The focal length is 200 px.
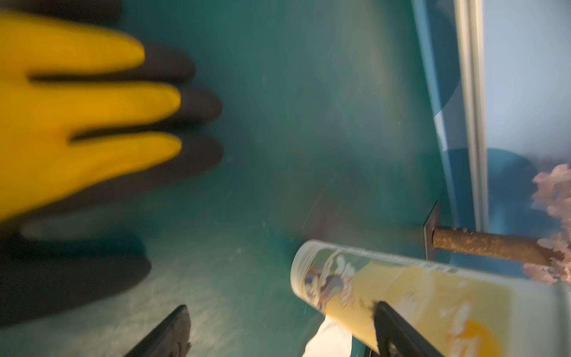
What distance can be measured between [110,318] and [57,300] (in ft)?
0.100

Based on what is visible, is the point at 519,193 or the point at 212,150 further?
the point at 519,193

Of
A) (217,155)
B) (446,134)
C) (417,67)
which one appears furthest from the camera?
(446,134)

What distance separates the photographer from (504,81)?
410mm

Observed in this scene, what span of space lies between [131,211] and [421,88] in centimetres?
51.9

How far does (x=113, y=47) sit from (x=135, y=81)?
14 millimetres

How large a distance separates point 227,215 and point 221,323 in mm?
81

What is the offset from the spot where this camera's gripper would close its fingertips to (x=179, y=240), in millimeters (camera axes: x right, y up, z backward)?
(-71, 16, -42)

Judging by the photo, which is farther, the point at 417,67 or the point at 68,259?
the point at 417,67

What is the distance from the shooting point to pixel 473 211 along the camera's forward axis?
0.606 m

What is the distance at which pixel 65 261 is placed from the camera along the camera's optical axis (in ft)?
0.328

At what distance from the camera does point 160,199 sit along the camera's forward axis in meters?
0.129

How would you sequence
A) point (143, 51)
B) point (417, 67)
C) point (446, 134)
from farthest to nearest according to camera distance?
1. point (446, 134)
2. point (417, 67)
3. point (143, 51)

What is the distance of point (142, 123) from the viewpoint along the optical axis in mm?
103

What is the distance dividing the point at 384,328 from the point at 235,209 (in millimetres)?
120

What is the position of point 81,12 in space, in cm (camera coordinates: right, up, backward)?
(-9.7, 7.9, -9.6)

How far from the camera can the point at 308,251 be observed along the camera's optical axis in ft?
0.665

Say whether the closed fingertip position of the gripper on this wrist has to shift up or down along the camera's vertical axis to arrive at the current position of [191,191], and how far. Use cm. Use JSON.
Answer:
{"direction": "up", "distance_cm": 4.7}

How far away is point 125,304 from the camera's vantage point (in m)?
0.120

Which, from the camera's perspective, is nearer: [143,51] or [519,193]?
[143,51]

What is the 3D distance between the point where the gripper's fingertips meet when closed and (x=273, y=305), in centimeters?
11.4

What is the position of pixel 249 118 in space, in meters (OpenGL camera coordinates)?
(-0.028, 0.052, -0.166)

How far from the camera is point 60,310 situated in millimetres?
97

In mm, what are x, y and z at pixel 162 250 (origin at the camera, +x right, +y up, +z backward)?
(-79, -40, -131)

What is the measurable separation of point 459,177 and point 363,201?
47.8cm

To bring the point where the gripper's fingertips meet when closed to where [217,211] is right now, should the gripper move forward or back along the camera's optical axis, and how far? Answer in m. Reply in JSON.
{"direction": "forward", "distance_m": 0.058}

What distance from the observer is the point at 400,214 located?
37.7cm
